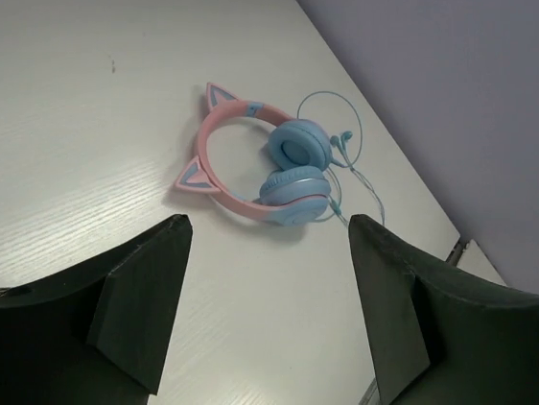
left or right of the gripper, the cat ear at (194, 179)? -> Left for the cat ear at (194, 179).
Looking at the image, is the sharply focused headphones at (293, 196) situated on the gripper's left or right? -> The answer is right.
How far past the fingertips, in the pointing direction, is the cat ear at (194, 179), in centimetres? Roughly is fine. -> 19 cm from the fingertips.
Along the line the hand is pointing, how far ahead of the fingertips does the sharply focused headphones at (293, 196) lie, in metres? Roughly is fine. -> About 0.19 m.
